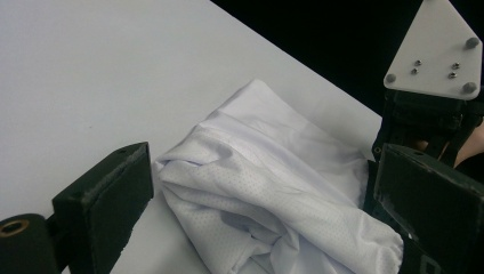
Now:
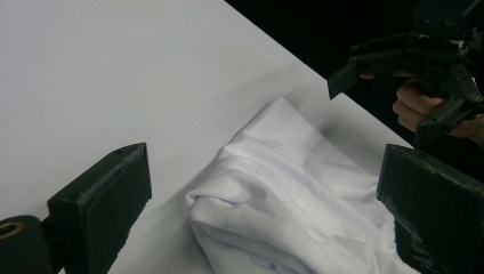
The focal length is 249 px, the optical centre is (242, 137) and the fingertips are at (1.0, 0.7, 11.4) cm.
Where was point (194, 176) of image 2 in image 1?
[167, 150]
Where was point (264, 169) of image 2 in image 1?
[236, 140]
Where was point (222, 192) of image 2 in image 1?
[190, 154]
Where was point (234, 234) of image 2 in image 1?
[203, 192]
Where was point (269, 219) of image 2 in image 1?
[238, 176]
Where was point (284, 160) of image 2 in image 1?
[260, 135]
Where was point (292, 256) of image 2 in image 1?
[263, 209]
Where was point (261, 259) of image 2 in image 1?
[233, 220]
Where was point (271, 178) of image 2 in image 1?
[243, 147]
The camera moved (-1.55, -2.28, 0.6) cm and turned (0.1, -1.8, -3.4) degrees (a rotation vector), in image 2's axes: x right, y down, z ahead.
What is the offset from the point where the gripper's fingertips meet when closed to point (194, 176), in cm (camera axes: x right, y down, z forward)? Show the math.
Match in image 1: (167, 150)
Lens distortion: small
With the camera's turn undone = (167, 150) rotated by (-0.1, 1.8, 3.4) degrees = (175, 146)
Shift in y = 146 - 176 = -30 px
Pixels from centre = 146 - 137 = 9 px
Depth = (focal length × move down - pixels from centre × move ahead) / shift = (249 × (-2.28) - 9 × 0.6) / (-30) = (-567.72 - 5.4) / (-30) = -573.12 / (-30) = 19.1 cm
Right of the camera = (x - centre x) × depth / focal length = (194 - 242) × 19.1 / 249 = -3.7 cm
Down from the camera = (y - centre y) × depth / focal length = (176 - 137) × 19.1 / 249 = 3.0 cm
Offset = (right, down, depth) - fingertips = (-3.7, 3.0, 19.1) - (1.0, 0.7, 11.4) = (-4.7, 2.3, 7.7) cm
Would closing now pinch that exact spot? no
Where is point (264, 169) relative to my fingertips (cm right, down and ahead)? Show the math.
Match in image 1: (236, 140)
Lens distortion: small
With the camera's turn undone = (236, 140) rotated by (-0.1, 1.8, 3.4) degrees = (244, 140)
Shift in y = 140 - 169 = -29 px
Pixels from centre = 140 - 137 = 3 px
Depth = (focal length × move down - pixels from centre × move ahead) / shift = (249 × (-2.28) - 3 × 0.6) / (-29) = (-567.72 - 1.8) / (-29) = -569.52 / (-29) = 19.6 cm
Right of the camera = (x - centre x) × depth / focal length = (264 - 242) × 19.6 / 249 = 1.7 cm
Down from the camera = (y - centre y) × depth / focal length = (169 - 137) × 19.6 / 249 = 2.5 cm
Offset = (right, down, depth) - fingertips = (1.7, 2.5, 19.6) - (1.0, 0.7, 11.4) = (0.7, 1.8, 8.2) cm
Would closing now pinch that exact spot? no
